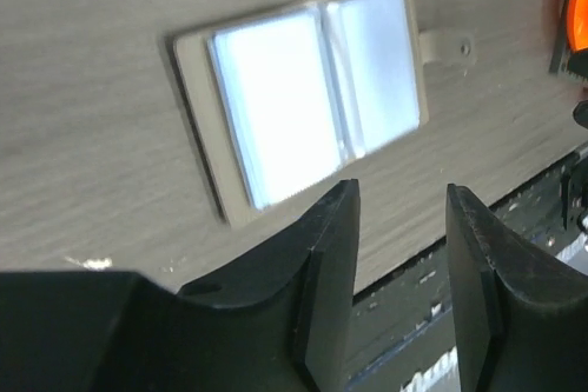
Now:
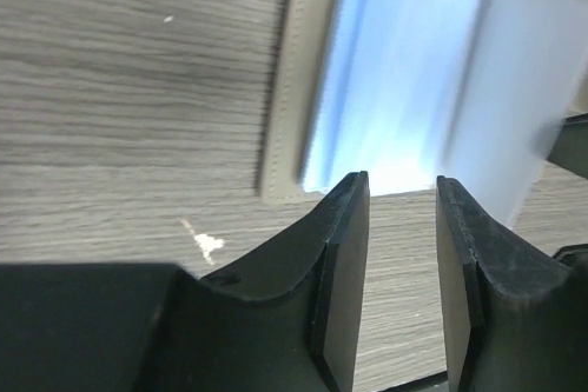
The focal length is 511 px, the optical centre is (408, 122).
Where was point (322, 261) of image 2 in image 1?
on the gripper
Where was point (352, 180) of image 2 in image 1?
on the gripper
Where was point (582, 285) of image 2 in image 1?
on the gripper
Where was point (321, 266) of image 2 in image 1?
on the gripper
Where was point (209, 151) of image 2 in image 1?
[61, 198]
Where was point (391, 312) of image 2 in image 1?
hidden
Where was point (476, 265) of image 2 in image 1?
on the gripper
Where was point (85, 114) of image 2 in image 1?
out of view
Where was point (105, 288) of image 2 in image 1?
on the gripper
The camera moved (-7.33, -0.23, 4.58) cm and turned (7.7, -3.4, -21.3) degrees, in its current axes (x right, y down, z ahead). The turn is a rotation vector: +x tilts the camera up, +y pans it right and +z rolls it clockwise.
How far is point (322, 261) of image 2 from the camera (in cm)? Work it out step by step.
Match in image 1: it moves with the camera, so can't triangulate
Estimated depth ≈ 8.4 cm
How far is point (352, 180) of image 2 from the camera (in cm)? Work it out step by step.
Match in image 1: it moves with the camera, so can't triangulate
Estimated depth ≈ 14.1 cm
